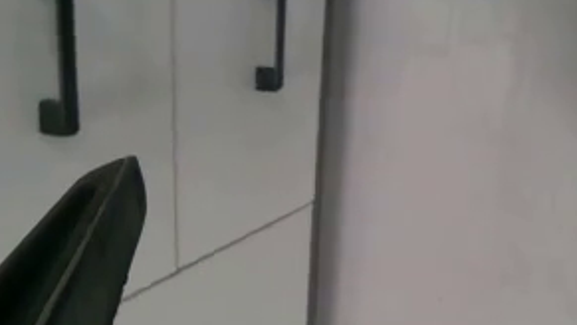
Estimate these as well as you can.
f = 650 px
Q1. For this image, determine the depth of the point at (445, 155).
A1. Roughly 29.1 inches from the viewpoint.

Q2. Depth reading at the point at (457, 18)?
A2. 27.9 inches, roughly.

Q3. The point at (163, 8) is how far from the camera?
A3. Looks like 18.1 inches.

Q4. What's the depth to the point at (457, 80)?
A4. Approximately 28.3 inches.

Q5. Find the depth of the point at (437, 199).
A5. It's roughly 29.6 inches from the lens.

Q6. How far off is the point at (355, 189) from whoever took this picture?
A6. Roughly 31.9 inches.

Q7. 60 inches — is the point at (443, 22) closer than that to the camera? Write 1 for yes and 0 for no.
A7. 1

